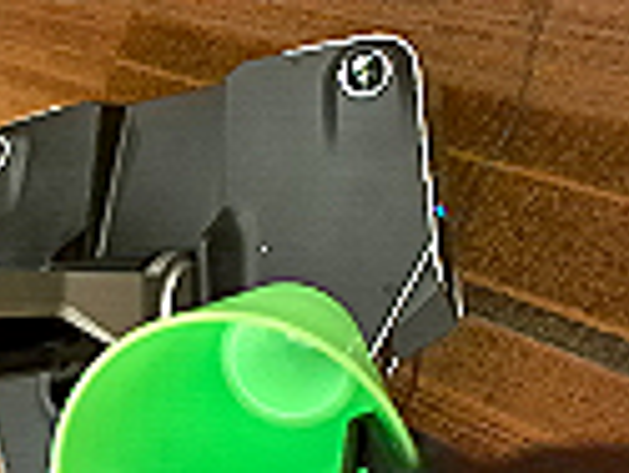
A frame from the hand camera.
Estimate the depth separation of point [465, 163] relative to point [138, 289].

9.8 inches.

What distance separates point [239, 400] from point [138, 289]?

12.5 inches.

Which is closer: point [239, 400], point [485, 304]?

Point [239, 400].

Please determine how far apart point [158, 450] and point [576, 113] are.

28.9 inches.

